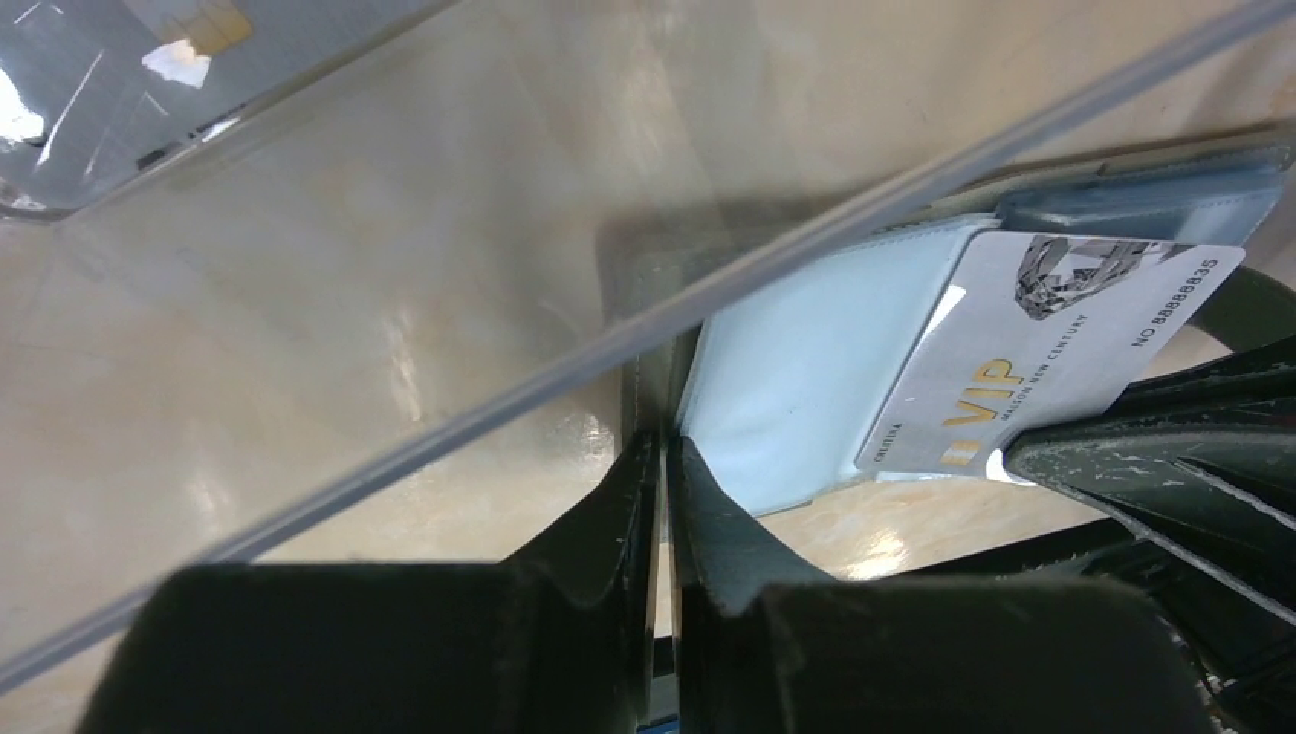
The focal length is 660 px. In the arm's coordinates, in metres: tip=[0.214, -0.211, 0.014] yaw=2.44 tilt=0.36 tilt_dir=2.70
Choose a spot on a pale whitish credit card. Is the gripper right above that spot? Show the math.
Pale whitish credit card: pixel (1059, 312)
Going straight down, the gripper lands at: (651, 435)
Gap right in the picture ≈ 0.086 m
Gap up in the picture ≈ 0.028 m
Picture right, in the arm's axes = (cos(yaw), sin(yaw)) = (cos(2.44), sin(2.44)) = (-0.764, 0.645)
Picture up, in the arm's axes = (-sin(yaw), cos(yaw)) = (-0.645, -0.764)
Move = gap right × picture right + gap up × picture up = 0.086 × (-0.764, 0.645) + 0.028 × (-0.645, -0.764) = (-0.084, 0.034) m
Target = tip + move = (0.214, -0.211) + (-0.084, 0.034) = (0.130, -0.177) m
Length of the move = √((-0.084)² + 0.034²) = 0.091 m
Lined up (within 0.02 m)? 0.091 ≥ 0.02, so no
